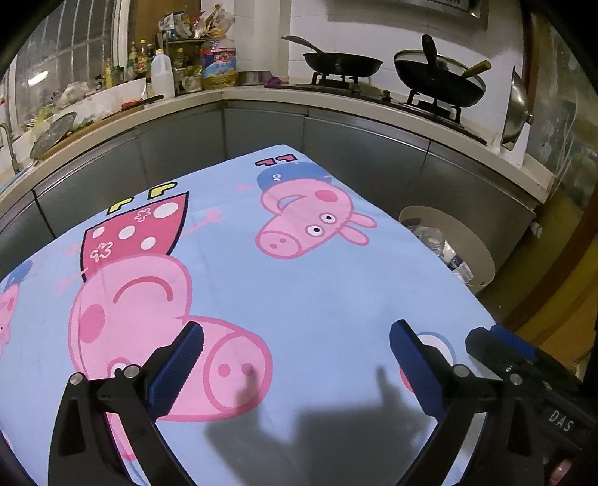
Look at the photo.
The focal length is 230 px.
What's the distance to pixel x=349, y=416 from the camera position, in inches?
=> Approx. 5.9 inches
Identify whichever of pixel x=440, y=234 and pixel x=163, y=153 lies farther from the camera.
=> Pixel x=163, y=153
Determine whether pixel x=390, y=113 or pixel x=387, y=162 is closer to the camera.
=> Pixel x=390, y=113
